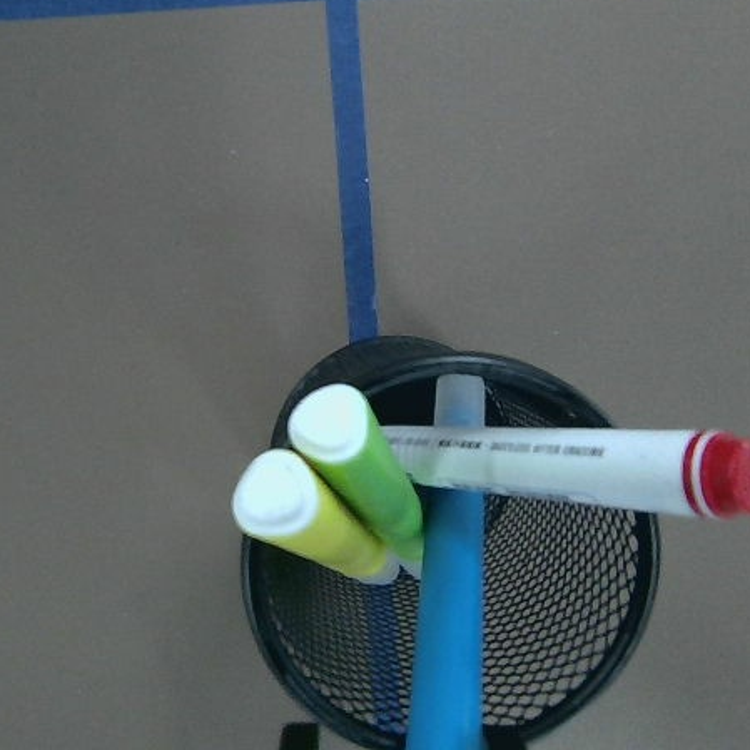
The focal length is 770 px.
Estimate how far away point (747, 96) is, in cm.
25.5
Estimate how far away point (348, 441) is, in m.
0.14
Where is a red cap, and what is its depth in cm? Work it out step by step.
Pixel: (735, 470)
Edge pixels: (734, 435), (734, 515)
Size in pixels = 515 - 435 = 80 px
True size ≈ 1.4 cm
Depth = focal length · true size / size in pixels = 770 · 1.4 / 80 = 13.5 cm
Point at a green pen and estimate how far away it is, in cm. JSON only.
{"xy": [334, 431], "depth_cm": 14.1}
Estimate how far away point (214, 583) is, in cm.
26.1
